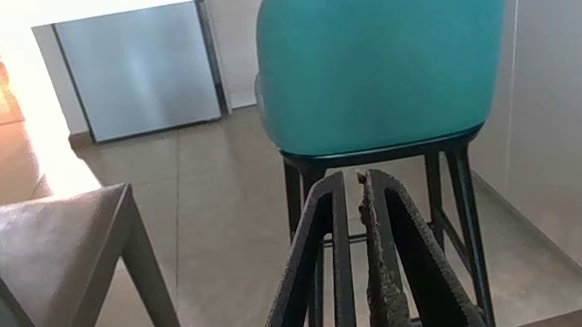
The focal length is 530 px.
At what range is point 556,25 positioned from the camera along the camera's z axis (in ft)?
3.674

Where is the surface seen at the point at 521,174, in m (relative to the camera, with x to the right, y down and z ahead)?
(0.614, 0.028, 1.374)

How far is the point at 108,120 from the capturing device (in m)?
2.536

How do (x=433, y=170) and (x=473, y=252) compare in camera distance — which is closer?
(x=473, y=252)

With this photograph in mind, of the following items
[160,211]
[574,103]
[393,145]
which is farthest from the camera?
[160,211]

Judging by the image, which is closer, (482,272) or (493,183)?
(482,272)

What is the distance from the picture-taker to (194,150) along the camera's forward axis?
92.89 inches

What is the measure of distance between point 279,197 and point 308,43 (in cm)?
116.9

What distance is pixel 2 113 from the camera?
128.65 inches

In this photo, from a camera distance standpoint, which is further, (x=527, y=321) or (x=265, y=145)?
(x=265, y=145)

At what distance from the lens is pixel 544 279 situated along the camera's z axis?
1.300 m

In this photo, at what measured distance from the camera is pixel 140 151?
96.37 inches

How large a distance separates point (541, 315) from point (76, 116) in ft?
7.216

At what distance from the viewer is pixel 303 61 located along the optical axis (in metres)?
0.770

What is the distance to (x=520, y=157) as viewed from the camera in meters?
1.359

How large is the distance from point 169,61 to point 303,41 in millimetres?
1833

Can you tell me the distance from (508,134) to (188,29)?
1542mm

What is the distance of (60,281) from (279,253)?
1011 mm

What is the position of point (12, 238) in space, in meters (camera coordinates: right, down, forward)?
(-0.372, 0.102, 0.715)

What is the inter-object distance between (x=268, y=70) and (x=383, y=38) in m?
0.177

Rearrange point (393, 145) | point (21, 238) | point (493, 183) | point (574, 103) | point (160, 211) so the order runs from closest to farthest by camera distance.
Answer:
point (21, 238), point (393, 145), point (574, 103), point (493, 183), point (160, 211)

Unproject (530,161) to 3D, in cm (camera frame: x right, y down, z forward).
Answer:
(61.1, -0.4, 131.6)

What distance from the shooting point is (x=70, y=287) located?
0.598 meters
